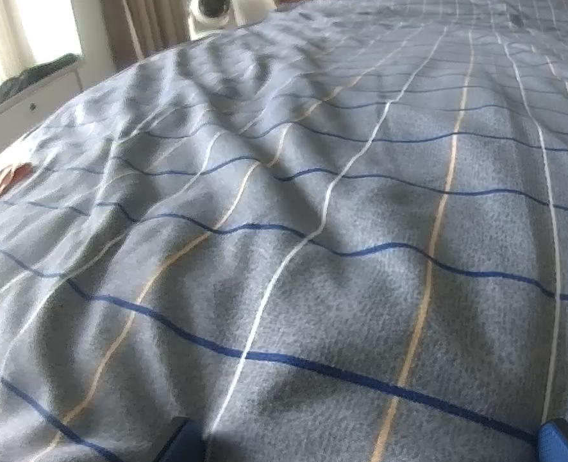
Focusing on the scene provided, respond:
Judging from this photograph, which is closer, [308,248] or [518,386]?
[518,386]

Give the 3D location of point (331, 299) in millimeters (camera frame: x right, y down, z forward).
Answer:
(14, 21, 116)

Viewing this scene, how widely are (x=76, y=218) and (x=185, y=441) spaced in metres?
0.175

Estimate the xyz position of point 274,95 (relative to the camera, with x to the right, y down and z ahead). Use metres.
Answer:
(-0.011, -0.106, 0.297)

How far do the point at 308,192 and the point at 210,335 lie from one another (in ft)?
0.277

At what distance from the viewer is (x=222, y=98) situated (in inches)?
13.15

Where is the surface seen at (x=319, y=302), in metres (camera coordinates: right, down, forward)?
(0.010, 0.021, 0.116)

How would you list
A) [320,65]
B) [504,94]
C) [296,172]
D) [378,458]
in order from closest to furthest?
[378,458], [296,172], [504,94], [320,65]

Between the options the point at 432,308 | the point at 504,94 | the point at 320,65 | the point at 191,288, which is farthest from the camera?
the point at 320,65

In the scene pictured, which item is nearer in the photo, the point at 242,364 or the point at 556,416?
the point at 556,416

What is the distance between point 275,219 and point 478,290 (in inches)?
3.27

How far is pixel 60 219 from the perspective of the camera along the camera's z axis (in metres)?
0.218

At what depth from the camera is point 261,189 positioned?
18.1 cm

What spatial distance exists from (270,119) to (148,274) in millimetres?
147

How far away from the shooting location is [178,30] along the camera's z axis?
6.385 feet

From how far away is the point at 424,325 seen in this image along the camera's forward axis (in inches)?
3.93

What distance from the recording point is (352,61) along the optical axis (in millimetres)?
412

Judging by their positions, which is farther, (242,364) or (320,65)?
(320,65)

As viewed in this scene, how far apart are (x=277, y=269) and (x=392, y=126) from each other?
13.3 centimetres

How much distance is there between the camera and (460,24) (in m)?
0.731

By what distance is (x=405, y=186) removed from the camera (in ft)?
0.548

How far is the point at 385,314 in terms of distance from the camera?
0.106 meters

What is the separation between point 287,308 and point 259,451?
1.75 inches
